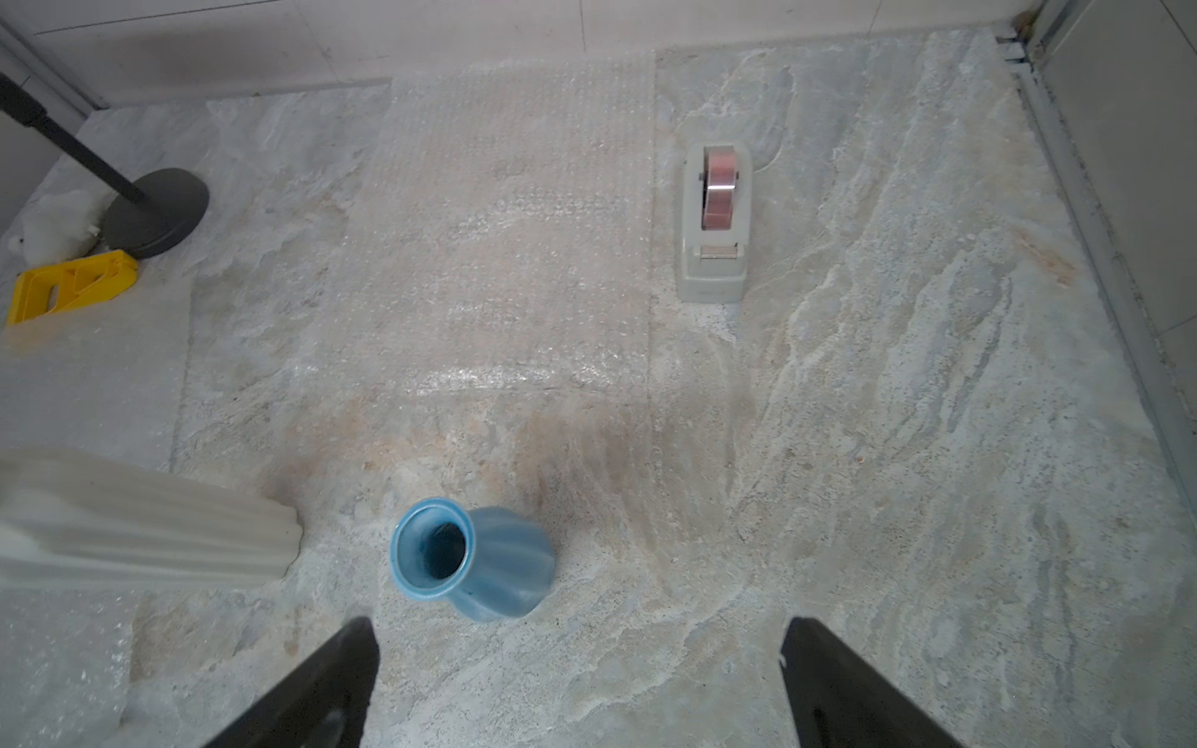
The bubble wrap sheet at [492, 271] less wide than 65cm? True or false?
true
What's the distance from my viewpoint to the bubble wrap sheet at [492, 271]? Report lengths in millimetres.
388mm
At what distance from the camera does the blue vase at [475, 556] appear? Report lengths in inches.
7.4in
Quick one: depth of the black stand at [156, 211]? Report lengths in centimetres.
46.8cm
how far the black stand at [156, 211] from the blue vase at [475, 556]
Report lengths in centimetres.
57.3cm
